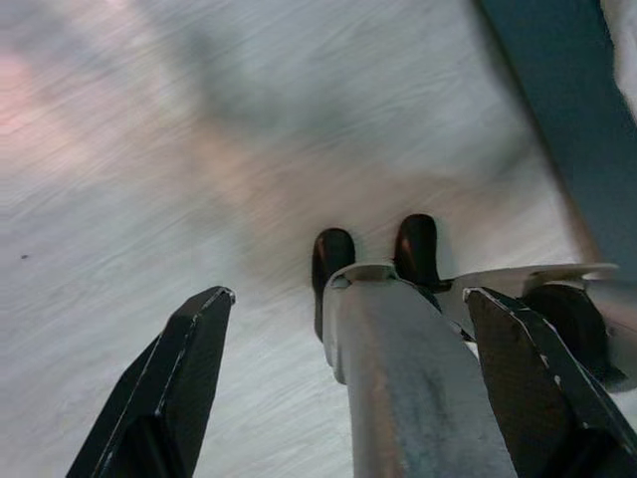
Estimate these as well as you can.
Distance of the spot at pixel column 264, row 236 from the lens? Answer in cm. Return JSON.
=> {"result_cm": 66.4}
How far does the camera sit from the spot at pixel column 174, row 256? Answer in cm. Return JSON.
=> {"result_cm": 66.1}
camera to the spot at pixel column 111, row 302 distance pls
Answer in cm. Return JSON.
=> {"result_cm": 66.2}
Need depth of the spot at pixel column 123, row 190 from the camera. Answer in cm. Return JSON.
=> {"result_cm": 64.7}
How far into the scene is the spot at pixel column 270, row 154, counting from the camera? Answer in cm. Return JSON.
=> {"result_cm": 65.3}
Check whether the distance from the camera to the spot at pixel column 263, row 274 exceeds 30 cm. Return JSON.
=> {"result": true}
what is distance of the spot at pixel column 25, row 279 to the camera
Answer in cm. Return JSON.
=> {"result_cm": 65.2}
